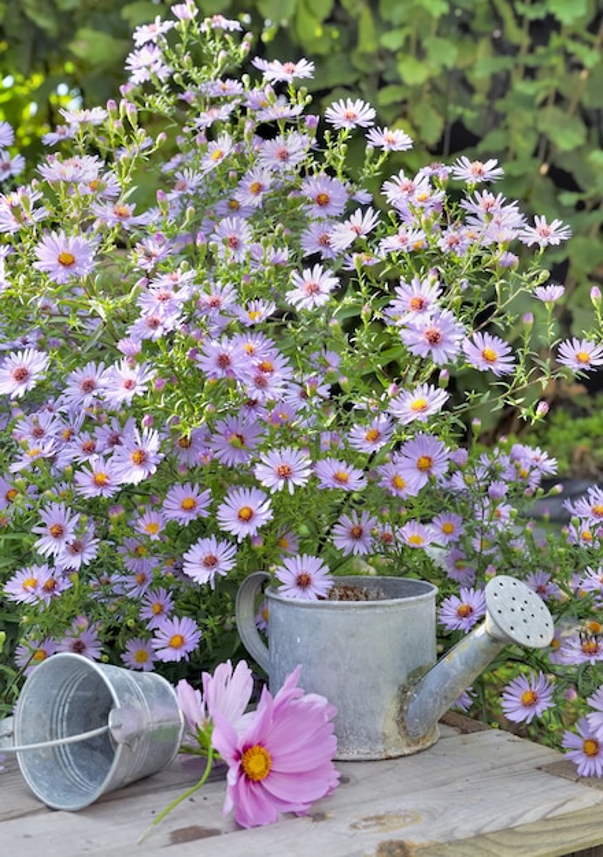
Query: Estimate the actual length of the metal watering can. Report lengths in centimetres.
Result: 18.4 cm
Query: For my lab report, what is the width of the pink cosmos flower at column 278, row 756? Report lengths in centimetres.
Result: 8.6 cm
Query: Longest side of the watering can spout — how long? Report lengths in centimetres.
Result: 11.4 cm
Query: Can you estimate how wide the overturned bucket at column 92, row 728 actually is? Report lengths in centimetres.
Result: 10.2 cm
